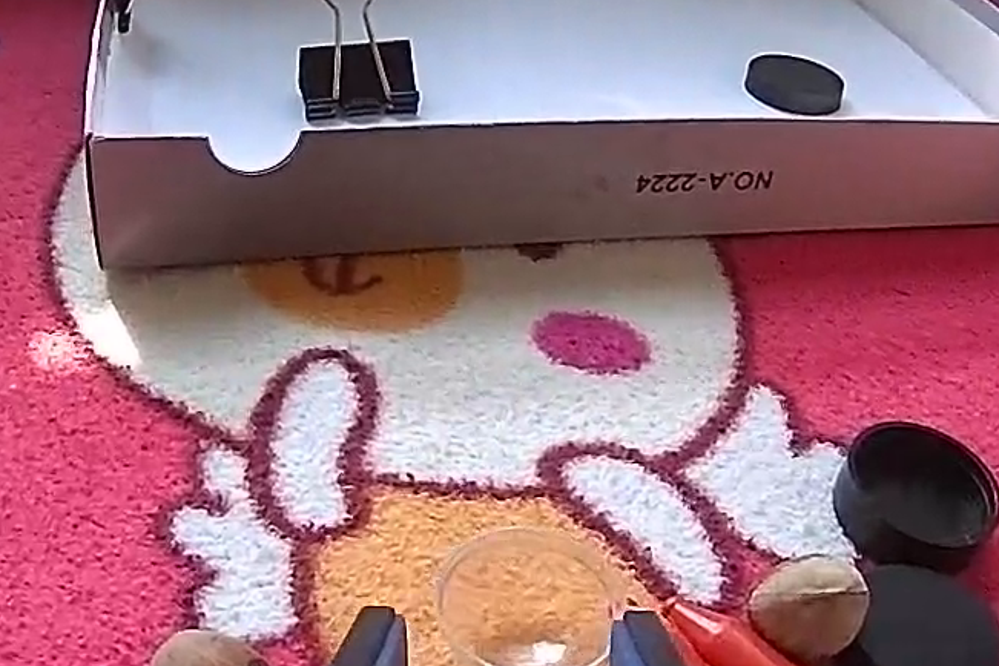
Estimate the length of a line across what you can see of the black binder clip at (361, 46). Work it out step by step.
Physical size ≈ 3.3 cm
Edge pixels: (299, 50), (409, 44)
Size in pixels = √((409 - 299)² + (50 - 44)²) = 110 px
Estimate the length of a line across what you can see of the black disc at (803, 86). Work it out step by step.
Physical size ≈ 3.3 cm
Edge pixels: (745, 72), (842, 96)
Size in pixels = √((842 - 745)² + (96 - 72)²) = 100 px
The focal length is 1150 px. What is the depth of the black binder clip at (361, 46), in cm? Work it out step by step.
Depth = focal length × physical size / size in pixels = 1150 × 3.3 / 110 = 34.5 cm
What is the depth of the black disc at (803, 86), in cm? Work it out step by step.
Depth = focal length × physical size / size in pixels = 1150 × 3.3 / 100 = 38.0 cm
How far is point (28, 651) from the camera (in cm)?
17.4
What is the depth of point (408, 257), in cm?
27.3
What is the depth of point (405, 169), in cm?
25.8
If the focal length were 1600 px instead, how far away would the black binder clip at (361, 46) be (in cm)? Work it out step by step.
Depth = focal length × physical size / size in pixels = 1600 × 3.3 / 110 = 48.0 cm
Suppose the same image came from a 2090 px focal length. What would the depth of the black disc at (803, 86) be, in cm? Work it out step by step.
Depth = focal length × physical size / size in pixels = 2090 × 3.3 / 100 = 69.0 cm
